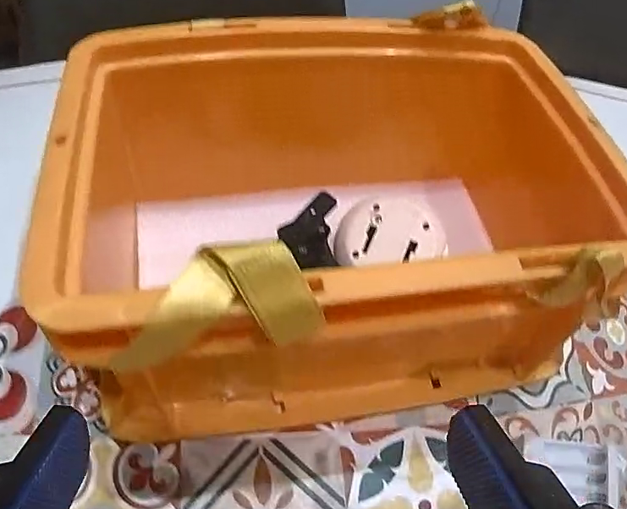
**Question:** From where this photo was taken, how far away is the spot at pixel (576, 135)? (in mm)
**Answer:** 274

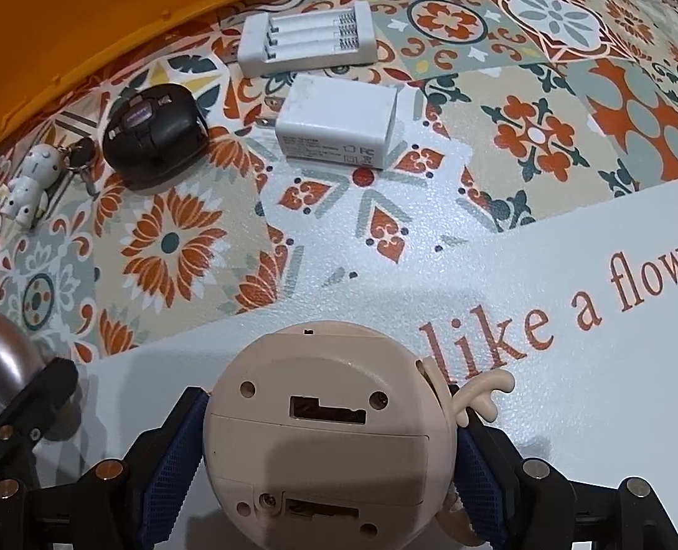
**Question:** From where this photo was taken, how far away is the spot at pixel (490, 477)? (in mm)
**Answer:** 72

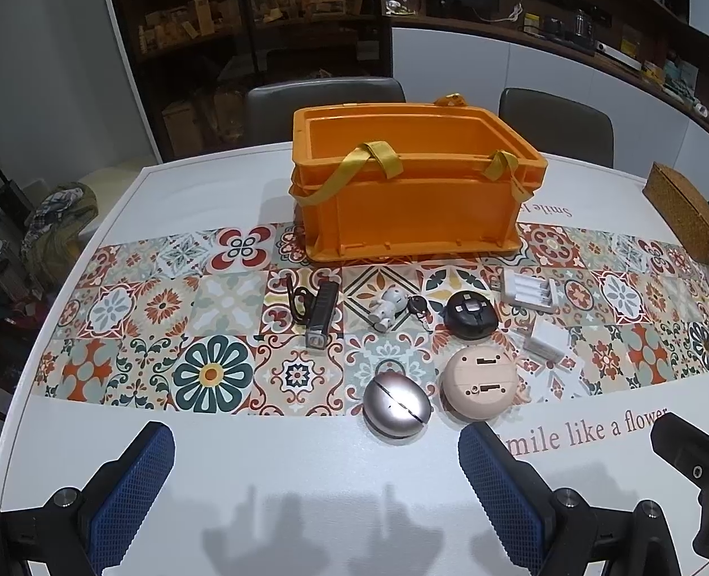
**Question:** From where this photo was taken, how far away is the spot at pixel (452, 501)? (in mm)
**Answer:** 248

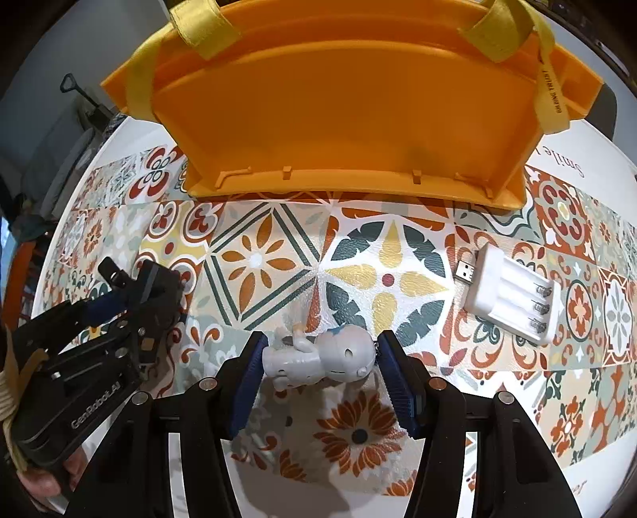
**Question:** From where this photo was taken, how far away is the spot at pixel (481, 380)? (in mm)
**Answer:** 123

